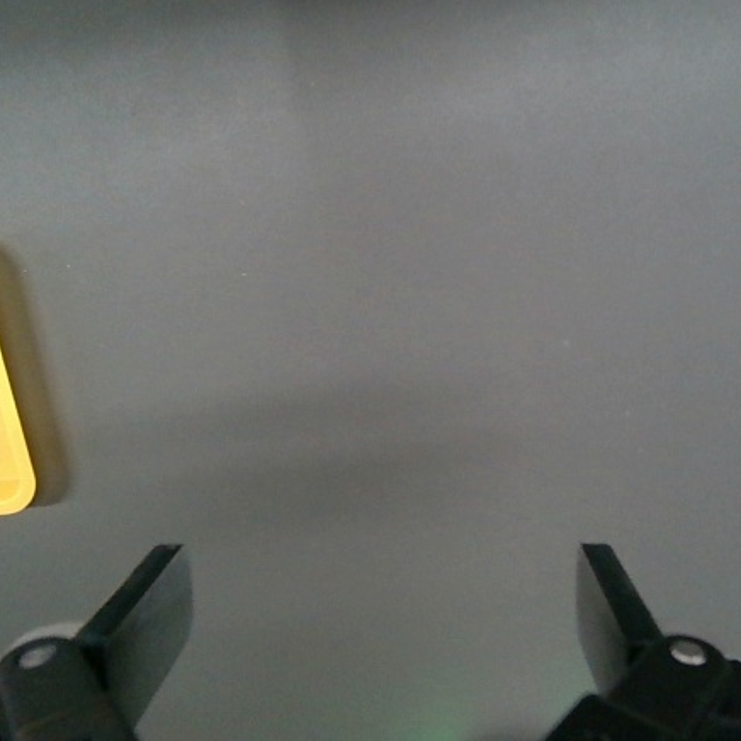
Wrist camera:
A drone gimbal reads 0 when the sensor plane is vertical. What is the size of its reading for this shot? 72 deg.
